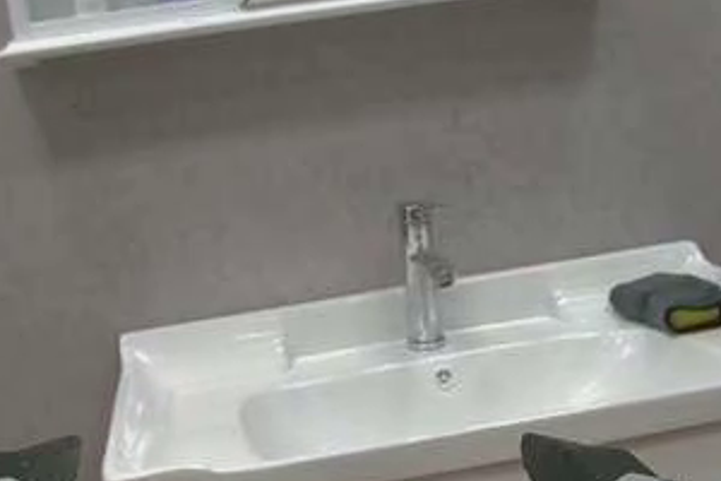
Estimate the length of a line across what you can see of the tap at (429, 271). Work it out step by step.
True size ≈ 18.9 cm
Edges: (425, 204), (434, 348)
Apparent size = sqrt((434 - 425)^2 + (348 - 204)^2) = 144 px
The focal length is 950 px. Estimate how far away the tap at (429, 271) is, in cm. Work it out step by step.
Depth = focal length * true size / apparent size = 950 * 18.9 / 144 = 124.7 cm
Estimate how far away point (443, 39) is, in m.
1.26
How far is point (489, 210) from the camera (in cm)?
128.8
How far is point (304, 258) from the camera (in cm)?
127.0
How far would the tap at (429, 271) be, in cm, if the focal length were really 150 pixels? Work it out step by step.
Depth = focal length * true size / apparent size = 150 * 18.9 / 144 = 19.7 cm
